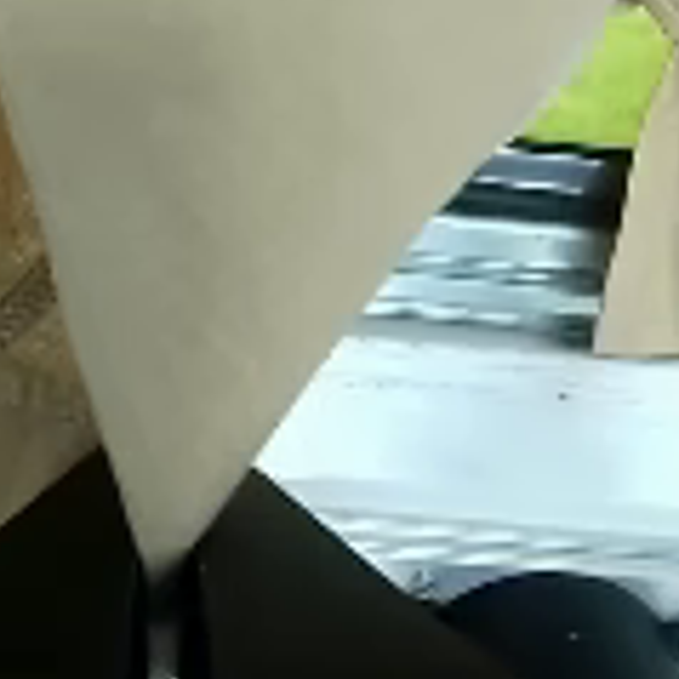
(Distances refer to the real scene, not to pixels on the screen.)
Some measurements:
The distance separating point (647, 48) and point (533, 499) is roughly 16 centimetres.
